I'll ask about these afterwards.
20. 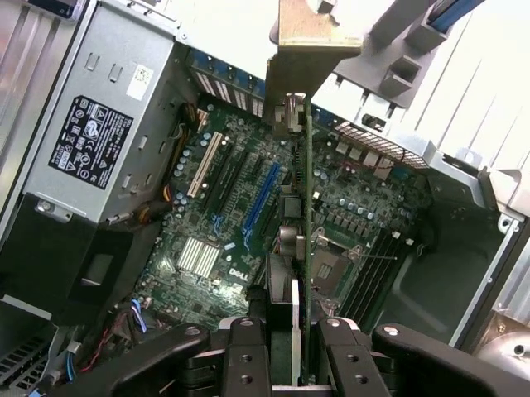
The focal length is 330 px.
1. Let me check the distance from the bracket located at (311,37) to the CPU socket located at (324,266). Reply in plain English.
Measured in 3D, the distance from the bracket located at (311,37) to the CPU socket located at (324,266) is 36.8 cm.
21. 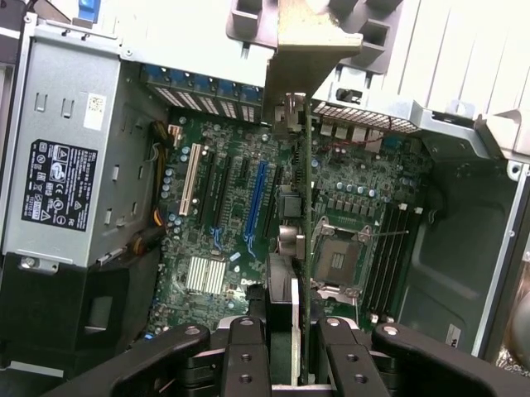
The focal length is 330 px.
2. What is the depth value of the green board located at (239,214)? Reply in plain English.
From the viewpoint of this photo, the green board located at (239,214) is 40.0 cm away.
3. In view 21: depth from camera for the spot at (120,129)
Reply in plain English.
Along the camera's viewing axis, the spot at (120,129) is 26.7 cm out.
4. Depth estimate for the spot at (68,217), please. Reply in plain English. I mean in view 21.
The distance between the lens and the spot at (68,217) is 25.2 cm.
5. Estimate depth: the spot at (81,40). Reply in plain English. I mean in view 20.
The estimated depth of the spot at (81,40) from the camera is 25.7 cm.
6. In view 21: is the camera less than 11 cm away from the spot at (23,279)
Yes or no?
No.
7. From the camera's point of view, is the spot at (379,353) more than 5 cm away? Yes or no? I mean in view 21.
Yes.
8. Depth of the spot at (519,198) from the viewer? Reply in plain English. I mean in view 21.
The camera is separated from the spot at (519,198) by 25.8 cm.
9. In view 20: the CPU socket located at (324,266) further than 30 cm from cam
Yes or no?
Yes.
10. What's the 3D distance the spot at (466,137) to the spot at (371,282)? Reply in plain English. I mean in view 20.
The 3D distance between the spot at (466,137) and the spot at (371,282) comes to 23.6 cm.
